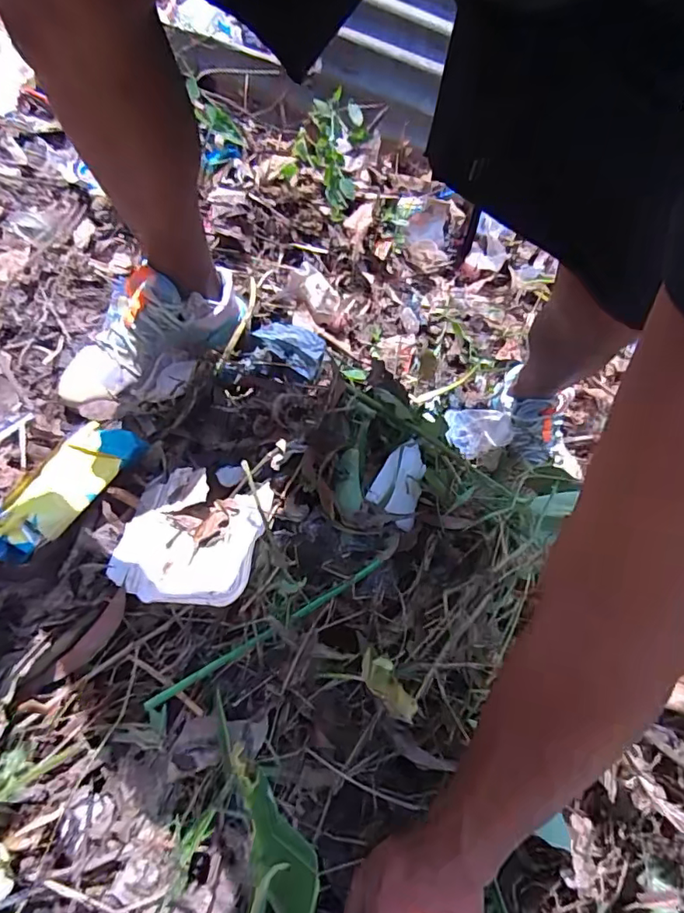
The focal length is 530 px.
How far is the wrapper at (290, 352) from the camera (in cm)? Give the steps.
Edge pixels: (253, 331), (315, 376)
Actual size ≈ 11.3 cm
Apparent size = sqrt((315 - 253)^2 + (376 - 331)^2) = 77 px
Depth = focal length * actual size / apparent size = 530 * 11.3 / 77 = 77.8 cm
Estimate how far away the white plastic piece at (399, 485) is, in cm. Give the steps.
Edge pixels: (418, 444), (379, 507)
Actual size ≈ 8.8 cm
Apparent size = sqrt((418 - 379)^2 + (507 - 444)^2) = 74 px
Depth = focal length * actual size / apparent size = 530 * 8.8 / 74 = 63.0 cm
